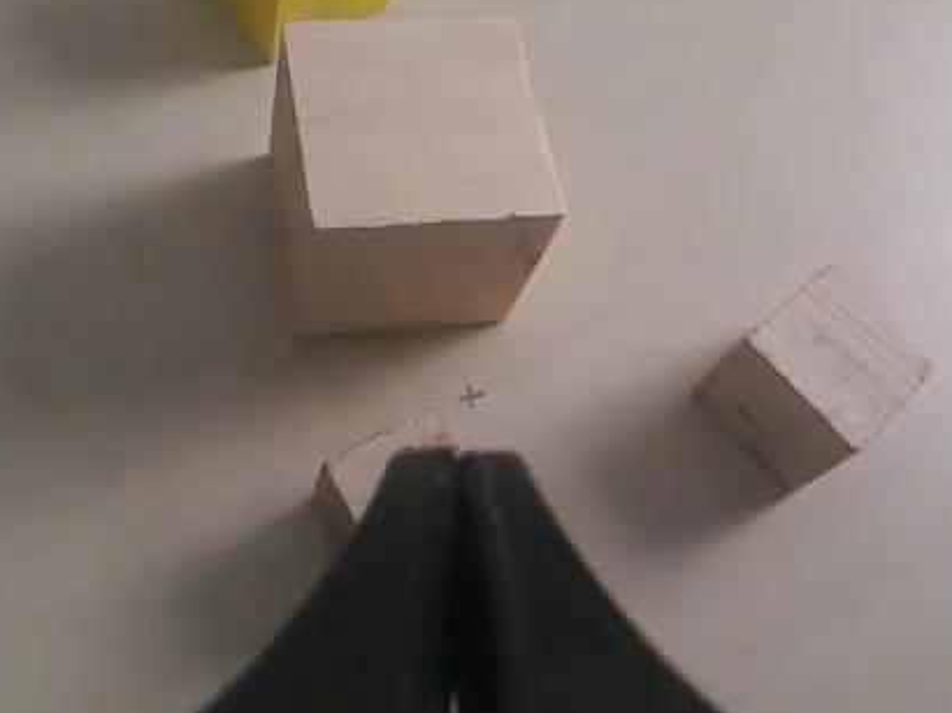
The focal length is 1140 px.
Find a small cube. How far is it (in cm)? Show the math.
Pixel: (809, 389)
Endpoints: (748, 448), (882, 314)
Size in pixels = sqrt((882 - 748)**2 + (448 - 314)**2) = 190 px
Physical size ~ 6.7 cm
Distance from the camera = focal length * physical size / size in pixels = 1140 * 6.7 / 190 = 40.2 cm
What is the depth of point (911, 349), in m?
0.396
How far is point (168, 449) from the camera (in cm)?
37.6
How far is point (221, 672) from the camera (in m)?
0.346
